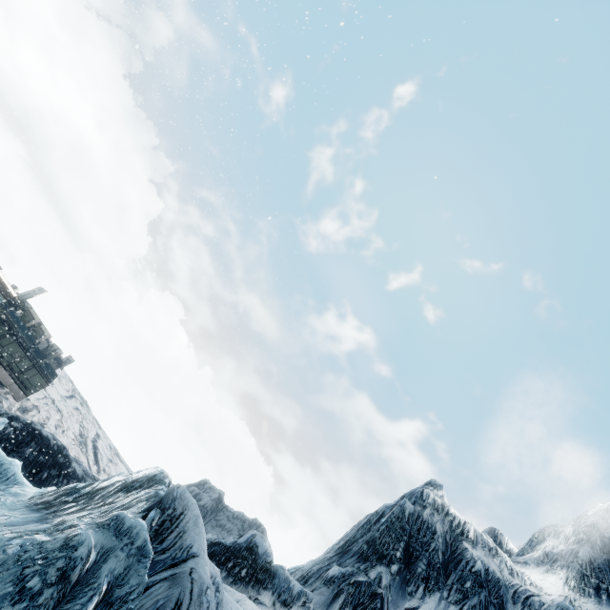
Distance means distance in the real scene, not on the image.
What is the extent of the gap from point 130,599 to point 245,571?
12.9 metres

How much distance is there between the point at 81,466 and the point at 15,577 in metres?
27.5

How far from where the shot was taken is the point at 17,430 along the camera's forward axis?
59.9ft

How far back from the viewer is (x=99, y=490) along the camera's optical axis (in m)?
6.05

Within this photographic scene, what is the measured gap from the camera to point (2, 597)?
308cm

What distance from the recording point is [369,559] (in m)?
17.0

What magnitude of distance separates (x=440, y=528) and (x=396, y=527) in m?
3.39

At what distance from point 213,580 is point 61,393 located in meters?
51.7

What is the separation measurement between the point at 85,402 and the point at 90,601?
67248mm

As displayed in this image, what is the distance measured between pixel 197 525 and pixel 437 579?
1723 centimetres

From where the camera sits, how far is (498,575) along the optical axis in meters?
17.6

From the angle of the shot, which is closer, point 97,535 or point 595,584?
point 97,535

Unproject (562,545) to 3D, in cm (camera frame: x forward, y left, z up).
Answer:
(2366, -2000, -1867)

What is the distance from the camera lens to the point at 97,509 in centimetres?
554

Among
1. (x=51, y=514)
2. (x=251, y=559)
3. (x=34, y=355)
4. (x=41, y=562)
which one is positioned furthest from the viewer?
(x=34, y=355)

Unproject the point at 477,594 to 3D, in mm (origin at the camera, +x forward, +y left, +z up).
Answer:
(15609, -8853, -14805)

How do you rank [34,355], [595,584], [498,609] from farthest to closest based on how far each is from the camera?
[34,355]
[595,584]
[498,609]

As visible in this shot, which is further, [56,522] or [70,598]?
[56,522]

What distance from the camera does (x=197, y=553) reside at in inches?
208

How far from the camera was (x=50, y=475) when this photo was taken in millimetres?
19656

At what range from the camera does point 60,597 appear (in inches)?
135

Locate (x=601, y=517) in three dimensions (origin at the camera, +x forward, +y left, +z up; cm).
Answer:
(2361, -2298, -1642)
